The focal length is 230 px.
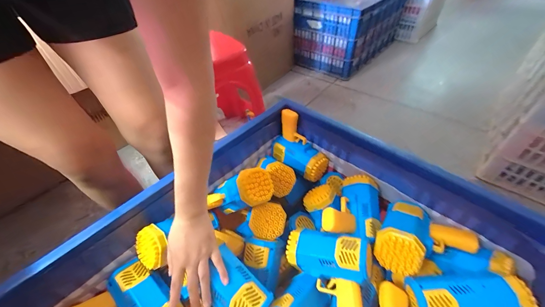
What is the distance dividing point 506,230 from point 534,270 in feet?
0.28

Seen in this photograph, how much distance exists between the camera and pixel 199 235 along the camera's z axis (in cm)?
38.9

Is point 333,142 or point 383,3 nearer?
point 333,142

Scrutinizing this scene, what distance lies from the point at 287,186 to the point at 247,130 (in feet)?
0.66

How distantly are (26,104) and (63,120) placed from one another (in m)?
0.05

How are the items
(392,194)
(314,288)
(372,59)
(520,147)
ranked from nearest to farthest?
1. (314,288)
2. (392,194)
3. (520,147)
4. (372,59)

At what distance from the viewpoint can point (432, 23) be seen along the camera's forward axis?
198.8cm

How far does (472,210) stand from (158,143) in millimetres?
652

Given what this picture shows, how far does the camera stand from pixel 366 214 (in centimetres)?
50.0

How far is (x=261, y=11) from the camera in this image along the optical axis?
116.4 cm

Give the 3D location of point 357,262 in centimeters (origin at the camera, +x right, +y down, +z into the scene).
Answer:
(14.4, 18.5, 39.5)

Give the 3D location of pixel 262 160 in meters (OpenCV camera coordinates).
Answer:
(-0.026, 0.018, 0.640)

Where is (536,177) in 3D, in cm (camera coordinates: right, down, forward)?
(97.1, 8.9, 85.5)

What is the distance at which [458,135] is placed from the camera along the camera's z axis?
1.19 meters

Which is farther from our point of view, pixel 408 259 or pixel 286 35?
pixel 286 35

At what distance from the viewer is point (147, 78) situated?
468 millimetres

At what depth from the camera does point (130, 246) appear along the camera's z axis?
18.03 inches

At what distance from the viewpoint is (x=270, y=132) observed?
0.64 m

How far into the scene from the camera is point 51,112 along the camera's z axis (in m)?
0.42

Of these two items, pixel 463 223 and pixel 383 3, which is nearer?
pixel 463 223

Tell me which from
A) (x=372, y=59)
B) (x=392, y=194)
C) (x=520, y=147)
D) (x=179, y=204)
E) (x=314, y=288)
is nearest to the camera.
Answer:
(x=179, y=204)

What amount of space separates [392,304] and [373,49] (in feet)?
5.58

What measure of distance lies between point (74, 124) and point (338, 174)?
60.9 centimetres
